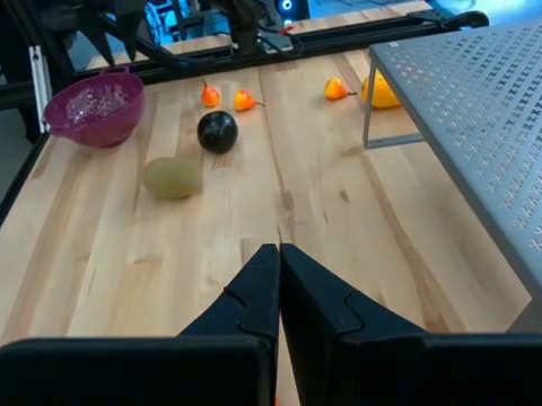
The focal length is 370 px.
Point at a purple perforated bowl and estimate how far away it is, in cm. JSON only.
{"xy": [112, 90], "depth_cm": 59.4}
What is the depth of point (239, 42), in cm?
67.9
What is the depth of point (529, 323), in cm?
20.8
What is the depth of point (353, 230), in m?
0.399
